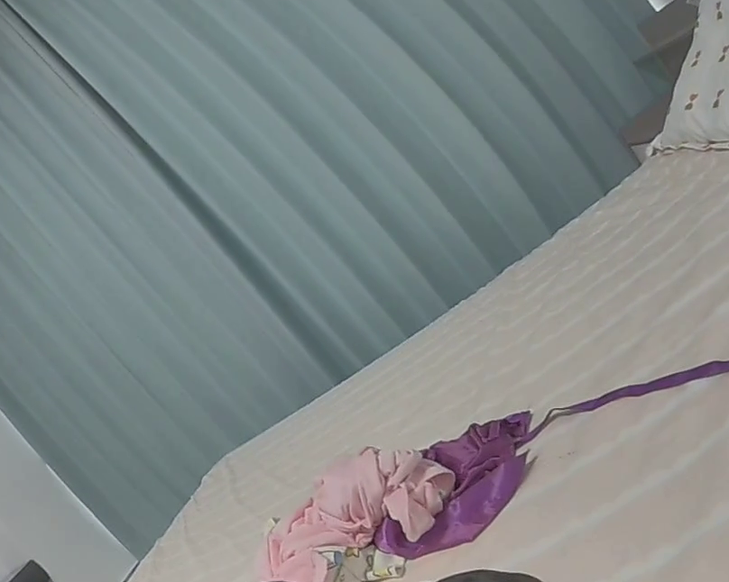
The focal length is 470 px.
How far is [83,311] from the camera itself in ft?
5.942

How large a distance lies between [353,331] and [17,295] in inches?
63.48

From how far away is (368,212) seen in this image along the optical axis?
158.7 cm

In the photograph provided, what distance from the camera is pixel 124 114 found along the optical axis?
1.583m

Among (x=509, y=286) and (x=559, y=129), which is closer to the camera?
(x=509, y=286)

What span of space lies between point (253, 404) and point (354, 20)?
1.443 meters

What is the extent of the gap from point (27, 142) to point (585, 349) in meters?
2.111

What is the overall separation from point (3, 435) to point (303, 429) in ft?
6.406

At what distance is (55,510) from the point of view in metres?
1.949

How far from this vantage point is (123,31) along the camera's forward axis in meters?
1.503

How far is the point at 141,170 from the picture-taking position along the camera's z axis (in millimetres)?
1627

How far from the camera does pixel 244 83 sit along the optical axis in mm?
1520

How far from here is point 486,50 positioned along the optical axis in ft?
4.686

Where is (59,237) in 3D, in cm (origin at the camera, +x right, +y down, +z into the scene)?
(-128.0, -27.5, 173.8)

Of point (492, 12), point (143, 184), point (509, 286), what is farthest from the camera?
point (143, 184)

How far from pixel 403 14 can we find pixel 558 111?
21.77 inches

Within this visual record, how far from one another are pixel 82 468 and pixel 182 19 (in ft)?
7.208

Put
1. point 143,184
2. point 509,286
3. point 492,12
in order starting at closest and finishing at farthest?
point 509,286 < point 492,12 < point 143,184

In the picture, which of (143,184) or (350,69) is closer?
(350,69)

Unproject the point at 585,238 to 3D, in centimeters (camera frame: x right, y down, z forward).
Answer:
(48.3, -12.2, 102.4)

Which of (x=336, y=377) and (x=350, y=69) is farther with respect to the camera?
(x=336, y=377)

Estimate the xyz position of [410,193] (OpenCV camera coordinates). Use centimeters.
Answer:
(15.2, -31.6, 155.9)

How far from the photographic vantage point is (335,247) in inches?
64.03
